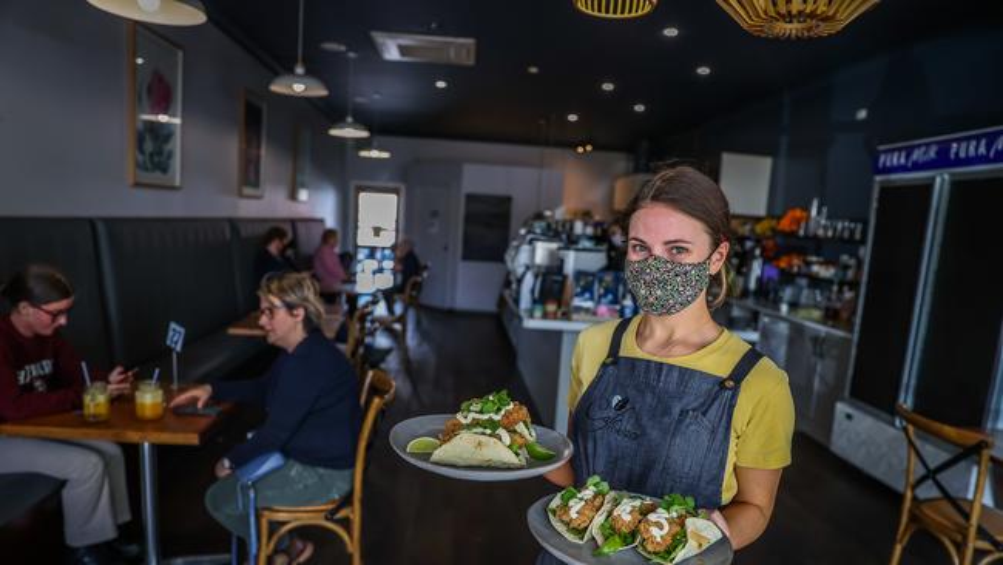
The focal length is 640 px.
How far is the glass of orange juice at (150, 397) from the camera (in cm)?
244.9
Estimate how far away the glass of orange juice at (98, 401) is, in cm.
240.6
